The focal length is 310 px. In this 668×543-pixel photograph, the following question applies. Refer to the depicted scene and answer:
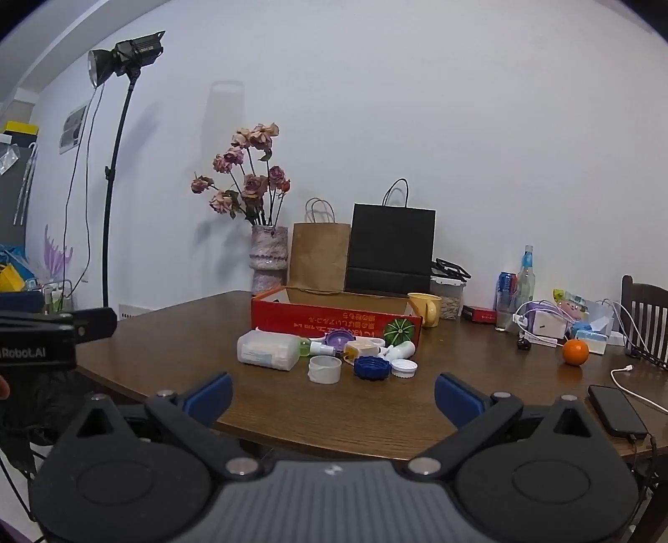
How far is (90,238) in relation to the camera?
1.365 meters

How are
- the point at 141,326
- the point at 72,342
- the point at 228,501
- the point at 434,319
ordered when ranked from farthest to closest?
the point at 434,319
the point at 141,326
the point at 72,342
the point at 228,501

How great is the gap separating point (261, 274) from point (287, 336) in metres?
0.588

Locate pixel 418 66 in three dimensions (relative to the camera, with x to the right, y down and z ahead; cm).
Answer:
(31.0, -88.6, 89.5)

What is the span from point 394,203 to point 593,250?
0.783 m

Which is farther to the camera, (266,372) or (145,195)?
(145,195)

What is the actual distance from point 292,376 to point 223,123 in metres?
1.156

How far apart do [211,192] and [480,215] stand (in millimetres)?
1029

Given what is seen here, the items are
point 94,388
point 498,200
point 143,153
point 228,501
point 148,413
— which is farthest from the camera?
point 143,153

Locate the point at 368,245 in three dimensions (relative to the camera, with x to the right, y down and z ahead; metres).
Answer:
(0.100, -0.170, 0.938)

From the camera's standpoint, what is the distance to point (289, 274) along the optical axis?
106.8cm

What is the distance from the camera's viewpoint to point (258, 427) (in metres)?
0.300

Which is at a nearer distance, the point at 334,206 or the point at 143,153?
the point at 334,206

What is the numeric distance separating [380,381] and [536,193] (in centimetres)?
91.8

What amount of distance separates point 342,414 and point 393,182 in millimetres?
862

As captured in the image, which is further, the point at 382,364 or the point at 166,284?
the point at 166,284

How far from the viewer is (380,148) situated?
0.983 meters

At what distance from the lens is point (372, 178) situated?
1007mm

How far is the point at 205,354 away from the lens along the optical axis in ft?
1.561

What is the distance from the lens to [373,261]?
3.077 feet

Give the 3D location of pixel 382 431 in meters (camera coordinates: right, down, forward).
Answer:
(0.050, 0.140, 0.313)

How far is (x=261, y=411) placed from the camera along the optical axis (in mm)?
331

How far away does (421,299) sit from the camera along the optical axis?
31.20 inches
